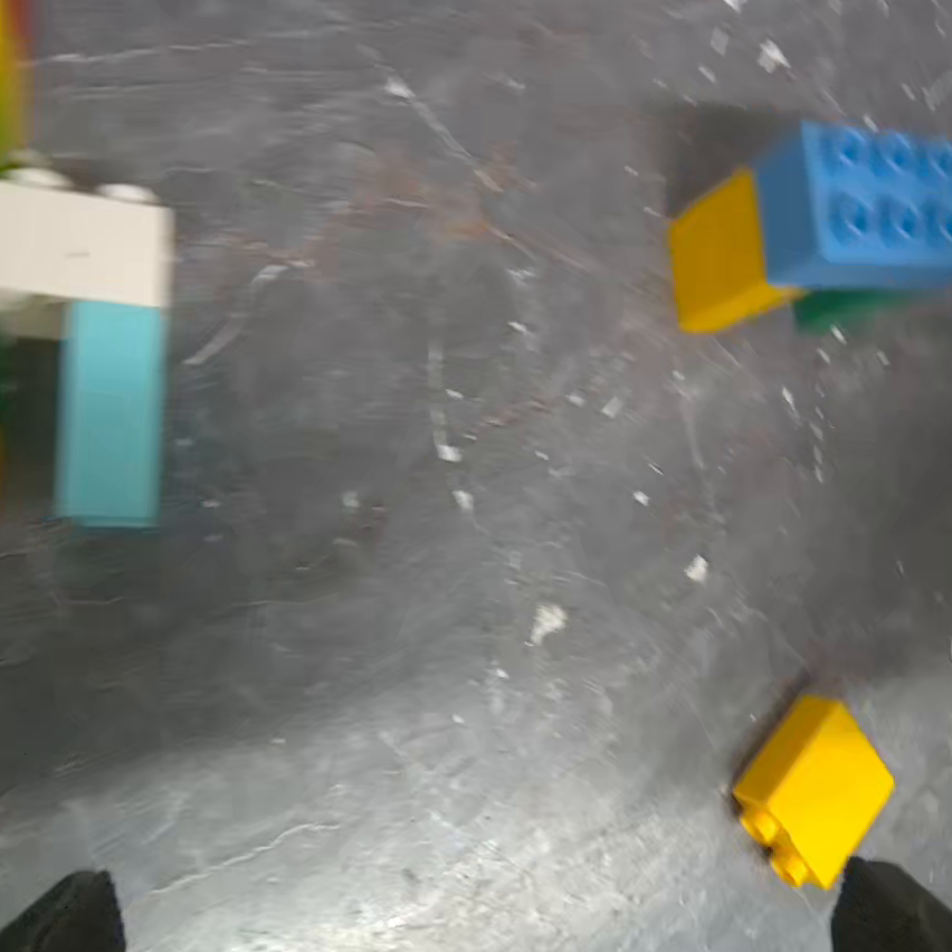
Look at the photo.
- Camera distance of the yellow brick @ x=812, y=792?
[A] 51mm
[B] 105mm
[C] 25mm
[D] 215mm
- D
- the yellow brick @ x=812, y=792 how wide
[A] 37mm
[B] 8mm
[C] 17mm
- A
